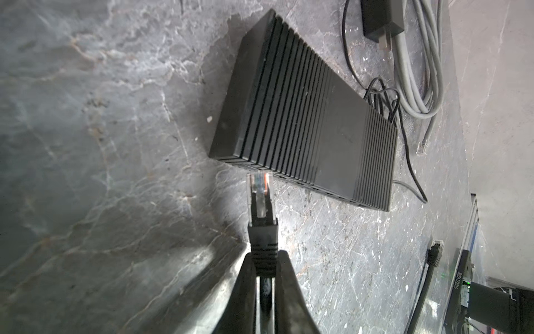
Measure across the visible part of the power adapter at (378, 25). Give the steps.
Real span: about 3.7 cm
Edges: (363, 26), (403, 24)
Apparent span = sqrt((403 - 363)^2 + (26 - 24)^2) = 40 px
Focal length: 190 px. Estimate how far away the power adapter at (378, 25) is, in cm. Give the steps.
Distance from the camera = focal length * real span / apparent span = 190 * 3.7 / 40 = 17.6 cm
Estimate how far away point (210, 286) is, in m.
0.094
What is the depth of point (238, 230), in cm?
10.3
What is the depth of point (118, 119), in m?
0.074
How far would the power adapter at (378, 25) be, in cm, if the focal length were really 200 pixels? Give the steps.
Distance from the camera = focal length * real span / apparent span = 200 * 3.7 / 40 = 18.5 cm
